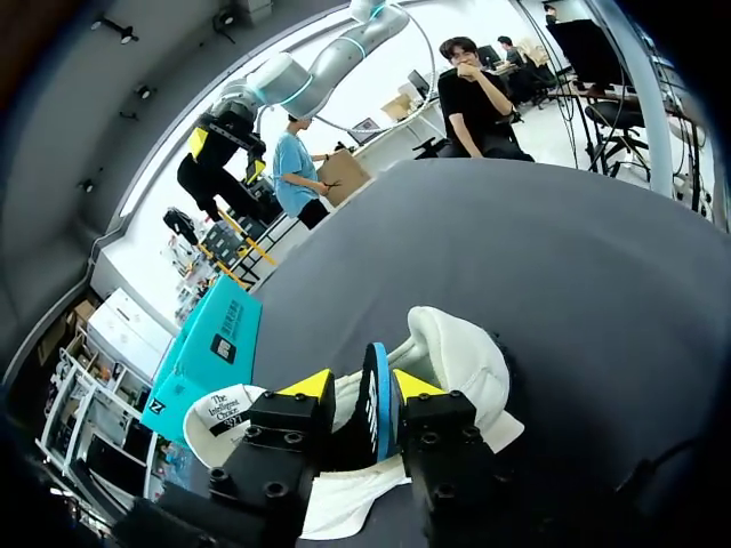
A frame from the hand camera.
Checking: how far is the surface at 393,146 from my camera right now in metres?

2.71

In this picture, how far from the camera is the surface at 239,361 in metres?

0.43

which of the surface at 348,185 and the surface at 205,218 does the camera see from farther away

surface at 205,218

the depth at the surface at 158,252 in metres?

2.59

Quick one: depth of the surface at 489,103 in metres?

0.91

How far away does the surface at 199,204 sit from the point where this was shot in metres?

1.62

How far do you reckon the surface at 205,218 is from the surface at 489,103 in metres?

3.28

